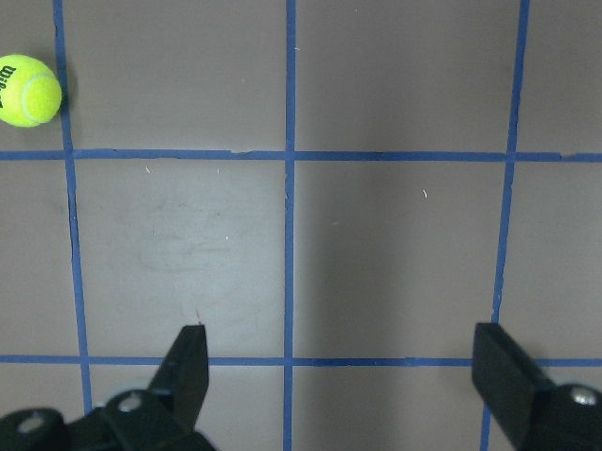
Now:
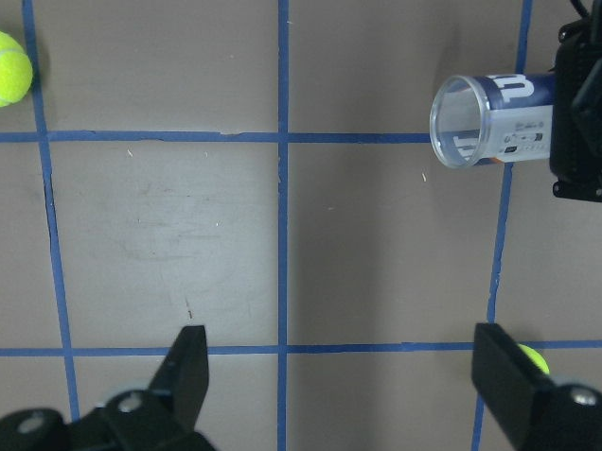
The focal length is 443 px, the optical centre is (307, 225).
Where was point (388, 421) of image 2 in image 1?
[393, 437]
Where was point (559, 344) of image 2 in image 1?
[566, 362]
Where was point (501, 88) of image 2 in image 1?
moved
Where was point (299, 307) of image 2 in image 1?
[305, 320]
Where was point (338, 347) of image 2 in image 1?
[343, 360]
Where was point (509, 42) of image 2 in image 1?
[506, 65]
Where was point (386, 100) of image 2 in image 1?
[388, 121]
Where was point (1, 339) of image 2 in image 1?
[22, 346]
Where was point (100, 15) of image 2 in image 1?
[124, 45]
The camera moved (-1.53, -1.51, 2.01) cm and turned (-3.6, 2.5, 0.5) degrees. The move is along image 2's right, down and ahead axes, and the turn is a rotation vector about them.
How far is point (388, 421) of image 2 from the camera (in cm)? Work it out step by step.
Match in image 1: (393, 437)
Lens distortion: small
Without the rotation = (393, 437) rotated by (3.6, -2.5, -0.5) degrees = (373, 402)
Parallax in y = 402 − 421 = -19 px
Pixels from centre = 402 − 225 = 177 px
Depth = (focal length × move down − pixels from centre × move ahead) ÷ parallax = (443 × (-1.51) − 177 × 2.01) ÷ (-19) = (-668.93 − 355.77) ÷ (-19) = -1024.7 ÷ (-19) = 53.9 cm
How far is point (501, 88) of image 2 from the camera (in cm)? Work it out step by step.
Match in image 1: it moved, so can't triangulate
Estimated depth ≈ 34.6 cm
